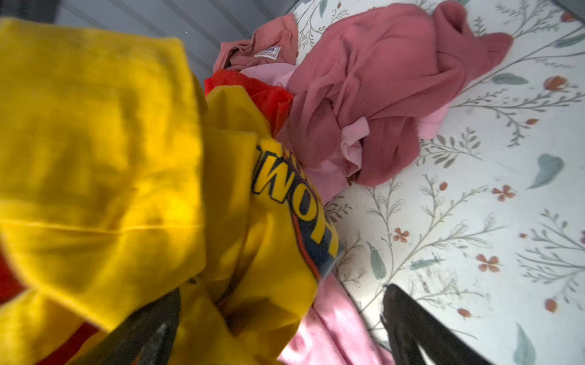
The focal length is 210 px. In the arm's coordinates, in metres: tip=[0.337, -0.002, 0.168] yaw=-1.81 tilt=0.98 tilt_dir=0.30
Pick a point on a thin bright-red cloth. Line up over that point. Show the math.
Thin bright-red cloth: pixel (277, 96)
Where the gripper would land: (373, 269)
Offset right in the image ~ -0.043 m
Offset up in the image ~ 0.156 m
Image right, in the arm's axes = (cos(yaw), sin(yaw)) = (cos(-1.81), sin(-1.81)) = (-0.237, -0.972)
Image up, in the arm's axes = (-sin(yaw), cos(yaw)) = (0.972, -0.237)
Move = offset right * image right + offset up * image up = -0.043 * (-0.237, -0.972) + 0.156 * (0.972, -0.237) = (0.162, 0.005) m
New position = tip + move = (0.337, -0.002) + (0.162, 0.005) = (0.499, 0.003) m
Distance to move = sqrt(0.162**2 + 0.005**2) = 0.162 m
Lined up to begin with (within 0.02 m)? 0.162 >= 0.02, so no
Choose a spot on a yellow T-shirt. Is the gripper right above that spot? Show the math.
Yellow T-shirt: pixel (137, 217)
Where the gripper would land: (373, 269)
Offset right in the image ~ -0.023 m
Offset up in the image ~ 0.029 m
Image right, in the arm's axes = (cos(yaw), sin(yaw)) = (cos(-1.81), sin(-1.81)) = (-0.237, -0.972)
Image up, in the arm's axes = (-sin(yaw), cos(yaw)) = (0.972, -0.237)
Move = offset right * image right + offset up * image up = -0.023 * (-0.237, -0.972) + 0.029 * (0.972, -0.237) = (0.034, 0.015) m
New position = tip + move = (0.337, -0.002) + (0.034, 0.015) = (0.371, 0.013) m
Distance to move = sqrt(0.034**2 + 0.015**2) = 0.037 m
Lined up (within 0.02 m)? 0.037 >= 0.02, so no
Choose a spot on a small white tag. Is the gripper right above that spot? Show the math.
Small white tag: pixel (271, 53)
Where the gripper would land: (373, 269)
Offset right in the image ~ -0.112 m
Offset up in the image ~ 0.319 m
Image right, in the arm's axes = (cos(yaw), sin(yaw)) = (cos(-1.81), sin(-1.81)) = (-0.237, -0.972)
Image up, in the arm's axes = (-sin(yaw), cos(yaw)) = (0.972, -0.237)
Move = offset right * image right + offset up * image up = -0.112 * (-0.237, -0.972) + 0.319 * (0.972, -0.237) = (0.337, 0.033) m
New position = tip + move = (0.337, -0.002) + (0.337, 0.033) = (0.674, 0.031) m
Distance to move = sqrt(0.337**2 + 0.033**2) = 0.339 m
Lined up (within 0.02 m)? 0.339 >= 0.02, so no
